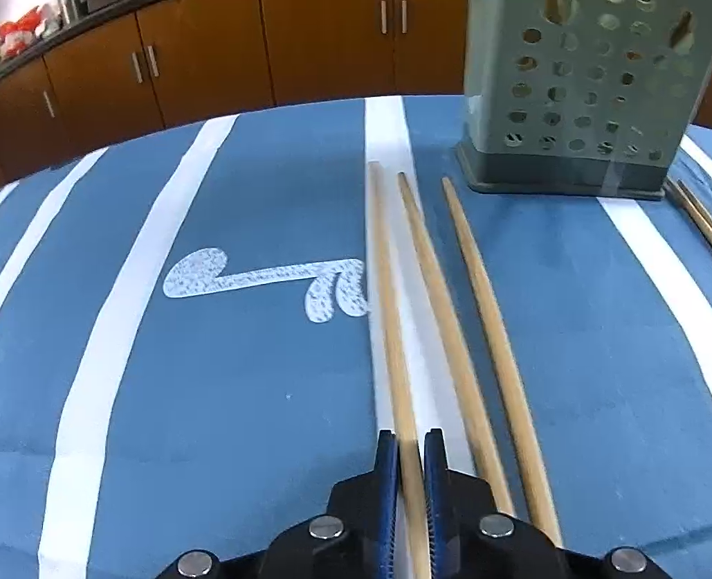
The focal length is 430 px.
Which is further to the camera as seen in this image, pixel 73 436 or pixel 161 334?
pixel 161 334

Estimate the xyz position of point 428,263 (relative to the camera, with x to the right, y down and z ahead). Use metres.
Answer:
(0.030, -0.011, 0.178)

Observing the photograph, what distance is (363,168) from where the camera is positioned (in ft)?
0.787

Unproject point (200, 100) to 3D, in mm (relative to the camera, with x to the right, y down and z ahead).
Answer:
(-499, -597, 1189)

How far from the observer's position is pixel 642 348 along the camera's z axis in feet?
0.453

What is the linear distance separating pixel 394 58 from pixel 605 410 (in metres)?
1.272

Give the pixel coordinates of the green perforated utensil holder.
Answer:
[594,87]

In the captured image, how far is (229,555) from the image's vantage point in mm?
104

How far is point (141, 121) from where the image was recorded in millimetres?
1201

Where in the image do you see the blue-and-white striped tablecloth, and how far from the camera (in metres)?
[135, 370], 0.155 metres

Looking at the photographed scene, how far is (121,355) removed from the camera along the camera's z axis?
0.161 m

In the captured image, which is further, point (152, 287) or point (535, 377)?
point (152, 287)

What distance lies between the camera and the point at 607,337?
0.143 m

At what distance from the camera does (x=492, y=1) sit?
0.146 m

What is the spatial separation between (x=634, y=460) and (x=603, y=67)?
17.1 centimetres

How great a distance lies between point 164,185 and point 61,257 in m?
0.082

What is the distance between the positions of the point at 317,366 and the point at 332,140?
172 mm

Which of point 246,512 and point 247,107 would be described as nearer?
point 246,512

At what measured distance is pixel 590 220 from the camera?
0.641 feet
